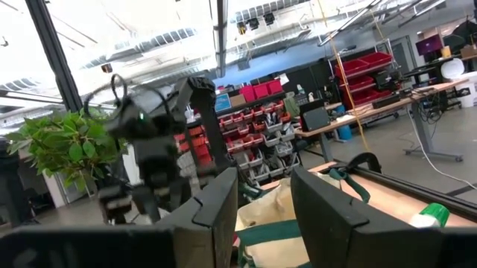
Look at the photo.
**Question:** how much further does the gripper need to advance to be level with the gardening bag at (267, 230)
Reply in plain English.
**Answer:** 126 mm ahead.

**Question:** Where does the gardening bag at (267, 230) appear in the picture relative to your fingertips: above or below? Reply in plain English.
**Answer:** In the picture, the gardening bag at (267, 230) is below the fingertips.

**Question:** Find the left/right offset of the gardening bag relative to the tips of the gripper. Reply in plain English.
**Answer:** 22 mm right to line up with the gardening bag.

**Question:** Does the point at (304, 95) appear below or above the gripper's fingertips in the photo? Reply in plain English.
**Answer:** In the photo, the point at (304, 95) is above the gripper's fingertips.

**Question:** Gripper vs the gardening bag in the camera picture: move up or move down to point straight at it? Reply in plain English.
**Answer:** Down, in the camera frame.

